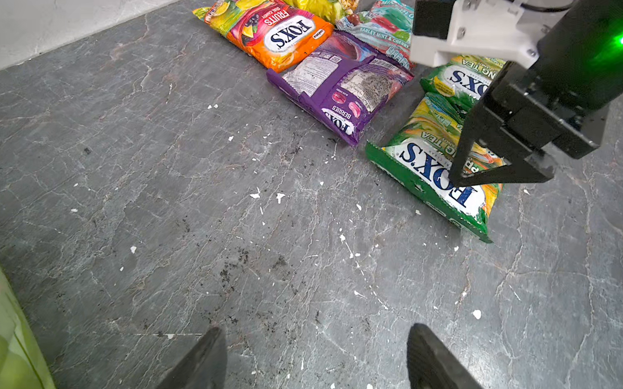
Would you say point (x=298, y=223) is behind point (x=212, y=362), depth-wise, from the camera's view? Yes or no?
yes

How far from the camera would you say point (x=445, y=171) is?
roughly 10.5 inches

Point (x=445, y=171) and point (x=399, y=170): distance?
roughly 1.7 inches

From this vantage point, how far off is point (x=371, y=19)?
roughly 15.7 inches

